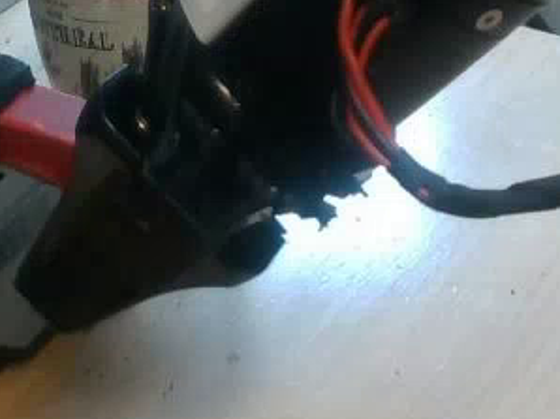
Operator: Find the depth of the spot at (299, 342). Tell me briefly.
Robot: Looks like 44.3 centimetres.
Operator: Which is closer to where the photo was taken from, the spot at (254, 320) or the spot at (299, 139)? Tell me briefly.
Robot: The spot at (299, 139) is closer.
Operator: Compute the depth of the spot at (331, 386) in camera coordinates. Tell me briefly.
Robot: Estimated at 42.5 centimetres.
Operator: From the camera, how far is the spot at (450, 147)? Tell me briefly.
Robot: It's roughly 55.8 centimetres from the lens.
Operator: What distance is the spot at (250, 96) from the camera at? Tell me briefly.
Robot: Close to 28.1 centimetres.
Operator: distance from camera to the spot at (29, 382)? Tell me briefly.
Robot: Looks like 41.4 centimetres.
